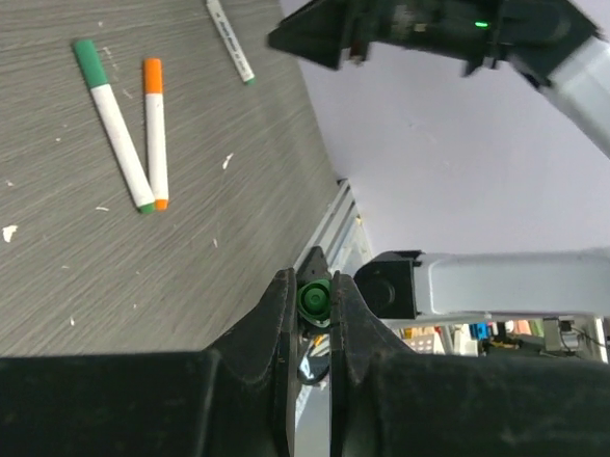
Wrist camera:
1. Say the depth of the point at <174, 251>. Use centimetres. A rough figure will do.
Its depth is about 36 cm.
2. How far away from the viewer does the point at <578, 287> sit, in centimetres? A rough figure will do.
It's roughly 40 cm from the lens.
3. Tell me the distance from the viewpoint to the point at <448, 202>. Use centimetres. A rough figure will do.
It's roughly 75 cm from the lens.
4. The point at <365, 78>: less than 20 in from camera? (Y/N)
N
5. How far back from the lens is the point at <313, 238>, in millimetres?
I'd say 616 mm.
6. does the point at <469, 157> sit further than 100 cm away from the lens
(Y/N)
N
